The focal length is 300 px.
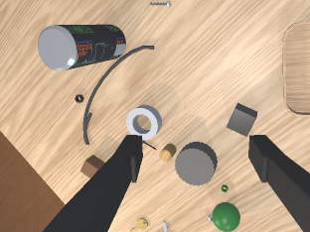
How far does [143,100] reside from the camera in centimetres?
47.8

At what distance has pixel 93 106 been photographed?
20.29 inches

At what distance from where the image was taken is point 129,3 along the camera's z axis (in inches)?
17.32

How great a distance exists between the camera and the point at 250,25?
388 millimetres

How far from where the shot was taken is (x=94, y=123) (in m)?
0.525

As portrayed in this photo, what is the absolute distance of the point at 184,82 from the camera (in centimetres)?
44.5
